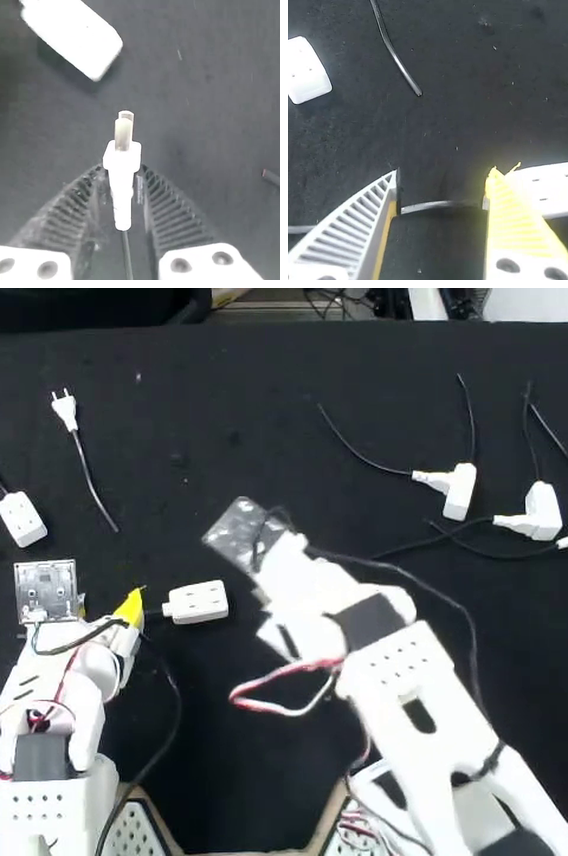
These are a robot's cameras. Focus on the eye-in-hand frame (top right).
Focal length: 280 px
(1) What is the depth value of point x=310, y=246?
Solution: about 8.0 cm
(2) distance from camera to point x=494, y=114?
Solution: about 21.5 cm
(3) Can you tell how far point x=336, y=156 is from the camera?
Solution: about 18.9 cm
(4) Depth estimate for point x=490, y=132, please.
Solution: about 20.7 cm
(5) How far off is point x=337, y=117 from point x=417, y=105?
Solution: about 6.0 cm
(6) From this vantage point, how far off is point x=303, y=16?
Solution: about 25.3 cm
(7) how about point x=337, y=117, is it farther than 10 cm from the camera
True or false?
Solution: true
